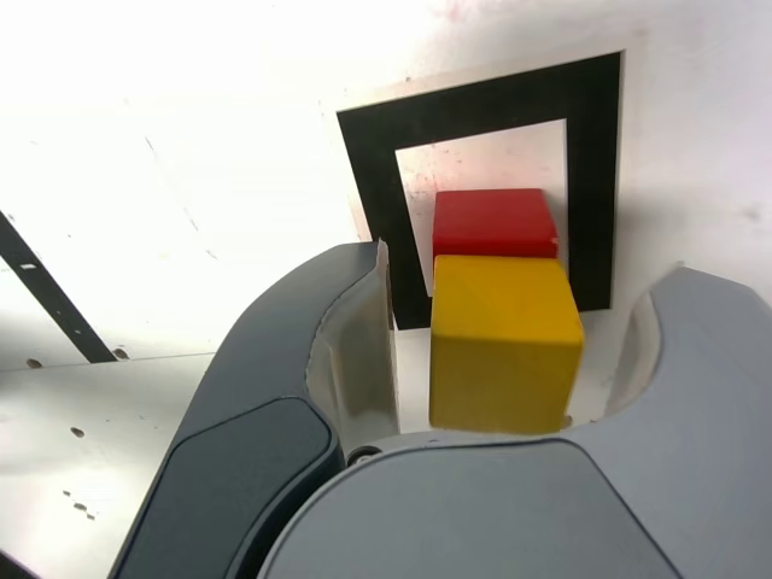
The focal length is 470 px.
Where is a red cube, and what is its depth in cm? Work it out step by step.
Position in the image: (489, 222)
Opposite edges: (434, 223), (553, 223)
Span in the image = 553 - 434 = 119 px
Real span ≈ 3.9 cm
Depth = focal length * real span / span in the image = 470 * 3.9 / 119 = 15.4 cm
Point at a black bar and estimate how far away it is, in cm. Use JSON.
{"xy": [22, 259], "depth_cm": 23.6}
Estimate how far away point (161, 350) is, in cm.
26.4
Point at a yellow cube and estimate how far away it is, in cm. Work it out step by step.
Position in the image: (508, 334)
Opposite edges: (432, 342), (582, 348)
Span in the image = sqrt((582 - 432)^2 + (348 - 342)^2) = 150 px
Real span ≈ 3.8 cm
Depth = focal length * real span / span in the image = 470 * 3.8 / 150 = 11.9 cm
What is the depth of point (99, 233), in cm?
22.0
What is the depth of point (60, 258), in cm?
23.2
